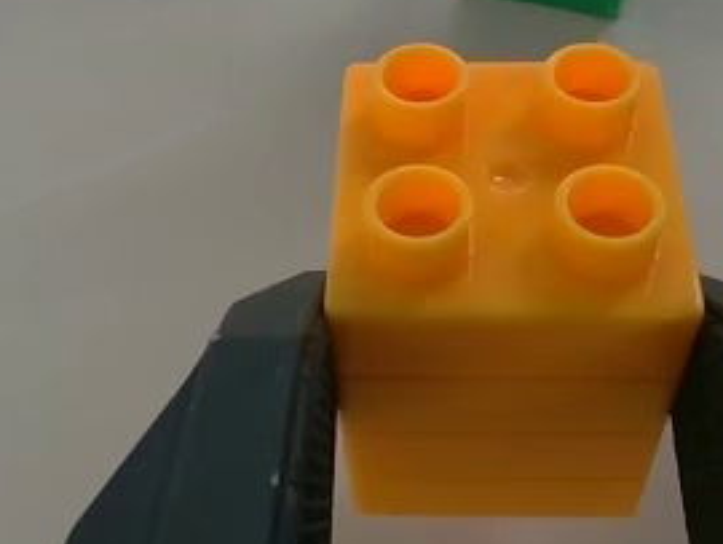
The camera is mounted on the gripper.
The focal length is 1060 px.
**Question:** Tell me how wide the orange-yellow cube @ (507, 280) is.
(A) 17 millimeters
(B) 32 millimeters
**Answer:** (B) 32 millimeters

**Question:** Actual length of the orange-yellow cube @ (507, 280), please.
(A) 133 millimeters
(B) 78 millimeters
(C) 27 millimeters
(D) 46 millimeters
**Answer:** (D) 46 millimeters

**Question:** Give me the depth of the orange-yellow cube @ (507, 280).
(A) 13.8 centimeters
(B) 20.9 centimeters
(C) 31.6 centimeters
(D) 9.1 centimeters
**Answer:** (D) 9.1 centimeters

